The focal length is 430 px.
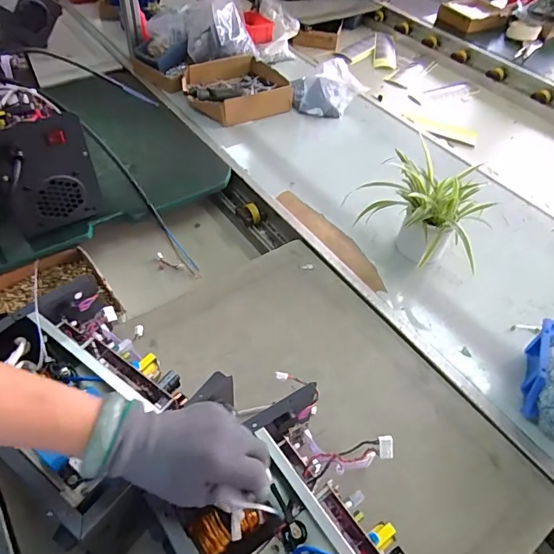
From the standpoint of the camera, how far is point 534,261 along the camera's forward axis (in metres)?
0.858

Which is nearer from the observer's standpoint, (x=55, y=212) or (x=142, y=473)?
(x=142, y=473)

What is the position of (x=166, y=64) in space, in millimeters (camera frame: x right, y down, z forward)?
(-328, -630, 1281)

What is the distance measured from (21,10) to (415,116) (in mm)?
1259

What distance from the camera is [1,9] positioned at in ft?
4.178

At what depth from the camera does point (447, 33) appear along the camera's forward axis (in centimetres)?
166.8

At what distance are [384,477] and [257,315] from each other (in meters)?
0.319

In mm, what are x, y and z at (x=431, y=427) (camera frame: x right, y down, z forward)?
(225, 219, 629)

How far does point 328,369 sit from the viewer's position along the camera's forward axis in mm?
681

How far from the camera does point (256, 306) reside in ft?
2.499

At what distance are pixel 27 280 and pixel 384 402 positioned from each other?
2.253 feet

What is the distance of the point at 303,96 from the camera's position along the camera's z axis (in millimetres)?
1195

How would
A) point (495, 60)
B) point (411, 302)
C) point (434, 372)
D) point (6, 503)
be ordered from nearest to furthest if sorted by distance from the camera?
point (6, 503)
point (434, 372)
point (411, 302)
point (495, 60)

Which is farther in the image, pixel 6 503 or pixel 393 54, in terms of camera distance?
pixel 393 54

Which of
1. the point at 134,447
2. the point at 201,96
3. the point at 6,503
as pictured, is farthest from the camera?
the point at 201,96

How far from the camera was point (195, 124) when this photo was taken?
113.7 cm

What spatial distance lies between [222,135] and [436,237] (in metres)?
0.640

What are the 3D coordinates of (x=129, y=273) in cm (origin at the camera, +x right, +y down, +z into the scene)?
(-31.8, -0.8, 93.2)

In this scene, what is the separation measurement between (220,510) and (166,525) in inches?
2.25

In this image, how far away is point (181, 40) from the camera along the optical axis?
50.33 inches

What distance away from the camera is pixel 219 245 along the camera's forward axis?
0.974 meters

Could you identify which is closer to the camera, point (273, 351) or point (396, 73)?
point (273, 351)

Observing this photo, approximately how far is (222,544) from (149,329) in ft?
1.208
